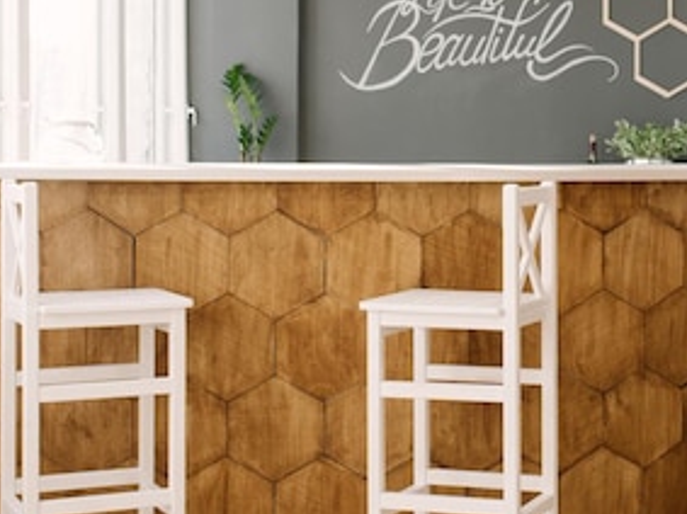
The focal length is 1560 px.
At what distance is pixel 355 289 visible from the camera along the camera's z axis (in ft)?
13.2

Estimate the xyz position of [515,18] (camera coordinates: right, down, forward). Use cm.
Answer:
(78, -108, 697)

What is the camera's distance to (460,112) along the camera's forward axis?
277 inches

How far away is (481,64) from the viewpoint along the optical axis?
7.01 m

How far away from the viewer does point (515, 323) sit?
3.49 meters

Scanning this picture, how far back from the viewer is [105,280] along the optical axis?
406cm

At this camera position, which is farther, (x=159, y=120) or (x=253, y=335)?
(x=159, y=120)

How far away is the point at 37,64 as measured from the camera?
5.74 metres

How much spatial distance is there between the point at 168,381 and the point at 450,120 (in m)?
3.63

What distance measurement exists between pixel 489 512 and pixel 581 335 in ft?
2.42

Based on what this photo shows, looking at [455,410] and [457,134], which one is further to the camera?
[457,134]

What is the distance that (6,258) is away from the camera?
12.1 ft

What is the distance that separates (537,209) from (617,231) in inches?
17.1

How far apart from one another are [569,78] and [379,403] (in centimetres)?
363

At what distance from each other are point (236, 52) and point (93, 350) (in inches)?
127

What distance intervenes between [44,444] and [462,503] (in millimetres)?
1167

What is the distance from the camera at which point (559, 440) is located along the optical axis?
13.5ft

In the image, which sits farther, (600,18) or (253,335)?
(600,18)

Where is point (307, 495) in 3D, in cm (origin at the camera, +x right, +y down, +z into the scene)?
(-9, 62, 405)

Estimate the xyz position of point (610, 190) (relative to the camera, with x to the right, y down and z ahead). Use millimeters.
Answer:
(715, -178, 4132)

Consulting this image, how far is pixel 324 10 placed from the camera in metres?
7.10
